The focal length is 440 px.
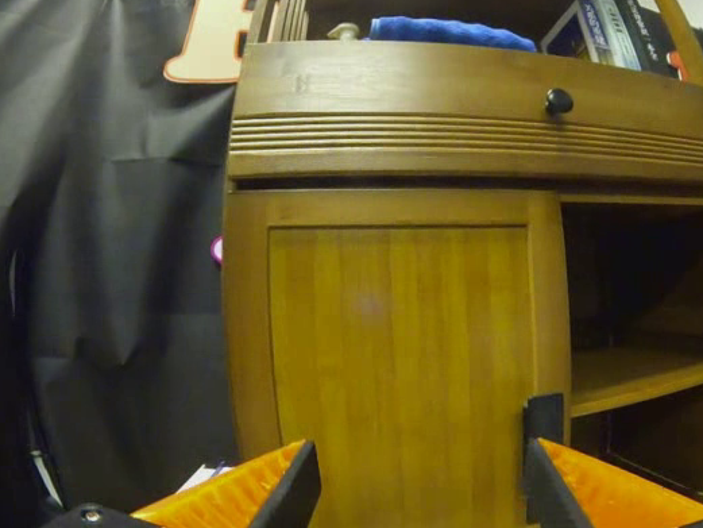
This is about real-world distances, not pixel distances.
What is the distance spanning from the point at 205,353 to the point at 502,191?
62.0cm

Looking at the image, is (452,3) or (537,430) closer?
(537,430)

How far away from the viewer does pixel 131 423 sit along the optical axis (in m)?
0.634

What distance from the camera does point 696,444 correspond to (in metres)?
0.419

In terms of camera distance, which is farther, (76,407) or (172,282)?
(172,282)

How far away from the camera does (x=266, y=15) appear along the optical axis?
388mm

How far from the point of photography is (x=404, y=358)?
0.319m

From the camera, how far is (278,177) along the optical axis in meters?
0.329

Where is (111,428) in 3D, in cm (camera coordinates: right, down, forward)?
(-42.3, 31.7, 60.8)

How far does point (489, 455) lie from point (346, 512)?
132mm

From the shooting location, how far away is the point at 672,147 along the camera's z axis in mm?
332

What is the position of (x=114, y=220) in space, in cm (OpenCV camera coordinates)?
(-42.5, -7.9, 68.0)

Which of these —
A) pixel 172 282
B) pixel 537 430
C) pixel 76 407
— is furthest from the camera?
pixel 172 282

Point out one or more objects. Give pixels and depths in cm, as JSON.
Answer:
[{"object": "small round knob", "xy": [559, 101], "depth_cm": 31.6}, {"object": "shoe cabinet", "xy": [481, 145], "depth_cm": 32.7}, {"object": "blue cloth", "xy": [447, 31], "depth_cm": 37.7}]

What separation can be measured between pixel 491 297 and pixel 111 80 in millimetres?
829

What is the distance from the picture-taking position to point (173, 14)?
2.493ft

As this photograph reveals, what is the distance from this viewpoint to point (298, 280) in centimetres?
32.2

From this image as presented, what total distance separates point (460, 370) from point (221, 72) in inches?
31.42
